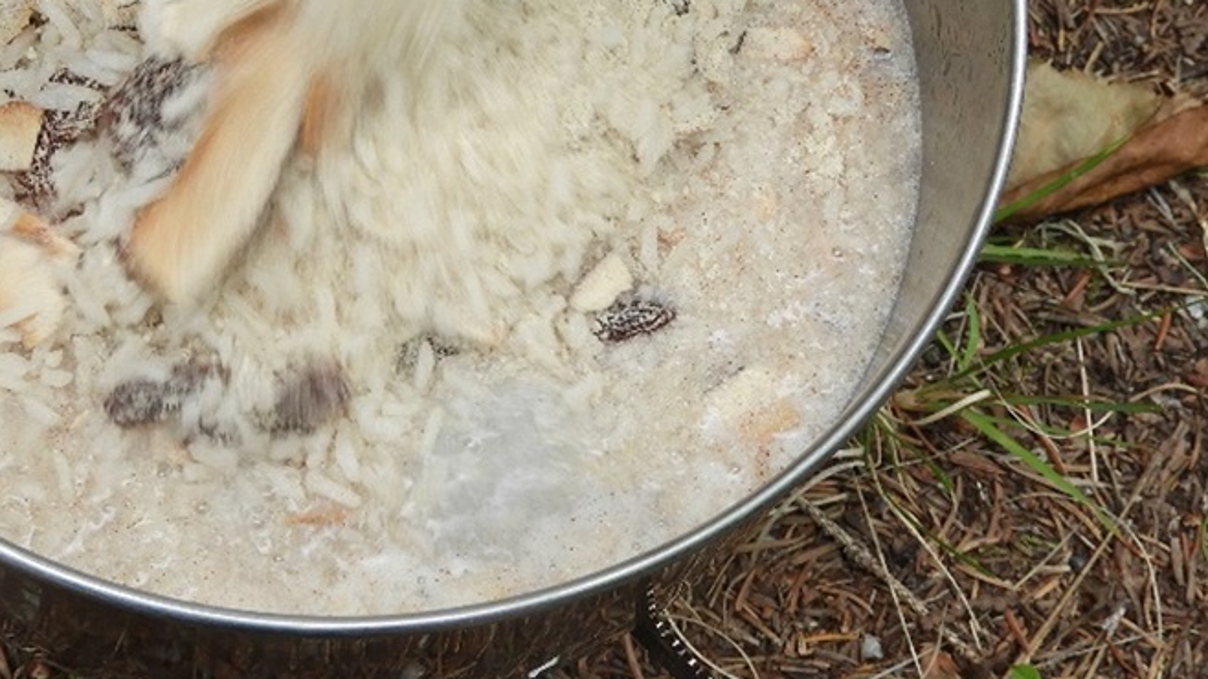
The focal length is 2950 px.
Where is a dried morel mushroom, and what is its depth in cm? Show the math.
Pixel: (54, 140)
Opposite edges: (33, 206), (85, 77)
Apparent size = √((85 - 33)² + (206 - 77)²) = 139 px
True size ≈ 1.8 cm
Depth = focal length · true size / apparent size = 2950 · 1.8 / 139 = 38.2 cm
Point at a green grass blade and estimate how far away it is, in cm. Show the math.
Pixel: (1032, 461)
Opposite edges: (966, 411), (1117, 527)
Apparent size = √((1117 - 966)² + (527 - 411)²) = 190 px
True size ≈ 2.7 cm
Depth = focal length · true size / apparent size = 2950 · 2.7 / 190 = 41.9 cm
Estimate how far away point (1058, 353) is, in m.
0.424
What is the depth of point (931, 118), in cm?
38.9
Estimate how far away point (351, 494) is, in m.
0.356
